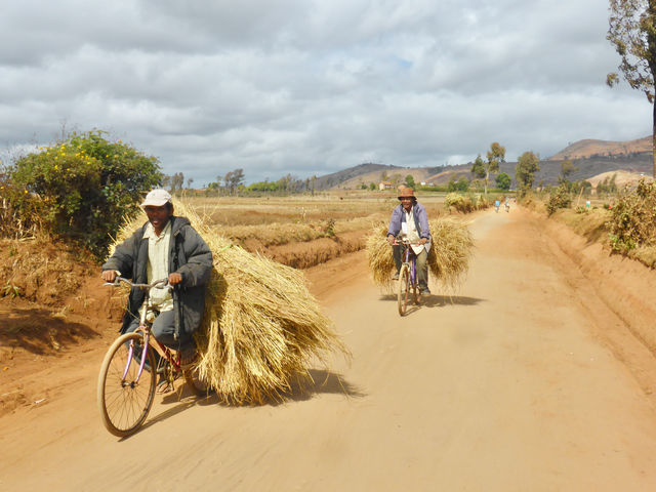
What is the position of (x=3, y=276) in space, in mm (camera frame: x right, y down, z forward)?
(-4738, 442, 7234)

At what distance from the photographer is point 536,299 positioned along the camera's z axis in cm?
960

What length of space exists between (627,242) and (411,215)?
6.33m

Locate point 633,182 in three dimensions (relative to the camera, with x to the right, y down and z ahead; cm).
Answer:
(795, -164, 1288)

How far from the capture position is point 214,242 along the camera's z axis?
16.4ft

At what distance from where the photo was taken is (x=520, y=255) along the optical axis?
16.5 m

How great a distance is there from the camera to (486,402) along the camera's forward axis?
186 inches

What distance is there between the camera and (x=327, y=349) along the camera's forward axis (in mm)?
4957

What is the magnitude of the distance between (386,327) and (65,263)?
526 centimetres

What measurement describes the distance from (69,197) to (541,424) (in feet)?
25.3

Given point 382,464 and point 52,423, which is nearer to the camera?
point 382,464

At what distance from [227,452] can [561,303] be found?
297 inches

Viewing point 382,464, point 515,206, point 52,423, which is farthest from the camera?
point 515,206

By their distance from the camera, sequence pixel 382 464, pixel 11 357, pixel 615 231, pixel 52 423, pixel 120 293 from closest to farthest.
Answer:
pixel 382 464 < pixel 52 423 < pixel 11 357 < pixel 120 293 < pixel 615 231

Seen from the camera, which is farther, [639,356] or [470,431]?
[639,356]

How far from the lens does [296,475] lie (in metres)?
3.48

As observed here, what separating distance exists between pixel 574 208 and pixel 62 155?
2832cm

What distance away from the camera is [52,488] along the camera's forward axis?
10.8ft

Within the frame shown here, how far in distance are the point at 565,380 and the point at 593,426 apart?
1.14 m

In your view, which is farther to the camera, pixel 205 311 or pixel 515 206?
pixel 515 206

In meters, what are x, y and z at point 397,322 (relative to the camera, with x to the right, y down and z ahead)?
(1.11, 1.22, 7.91)

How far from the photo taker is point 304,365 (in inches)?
191

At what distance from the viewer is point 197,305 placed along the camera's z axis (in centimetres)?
429
